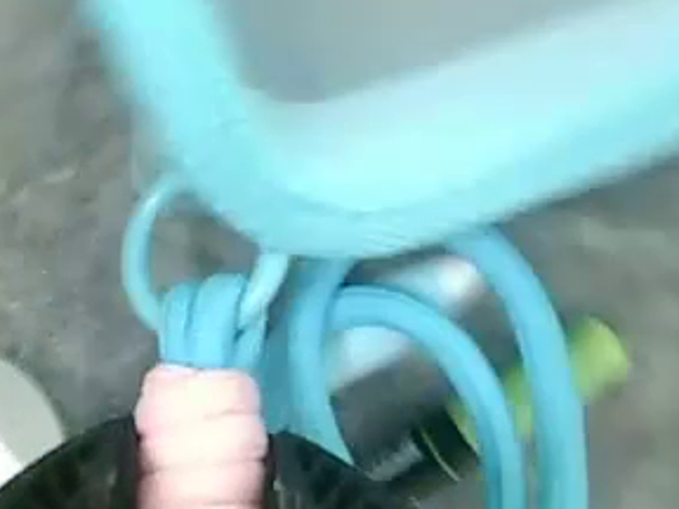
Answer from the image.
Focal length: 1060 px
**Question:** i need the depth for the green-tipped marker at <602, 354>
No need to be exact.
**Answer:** ~16 centimetres

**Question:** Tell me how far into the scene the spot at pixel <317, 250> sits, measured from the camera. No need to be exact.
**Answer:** ~13 centimetres

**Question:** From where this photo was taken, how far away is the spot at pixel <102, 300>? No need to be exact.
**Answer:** ~15 centimetres

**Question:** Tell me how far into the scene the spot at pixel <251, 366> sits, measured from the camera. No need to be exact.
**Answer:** ~14 centimetres

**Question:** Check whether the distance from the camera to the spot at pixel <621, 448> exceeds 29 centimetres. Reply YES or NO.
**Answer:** NO

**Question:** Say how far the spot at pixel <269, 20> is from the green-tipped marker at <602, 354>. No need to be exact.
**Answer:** ~7 centimetres

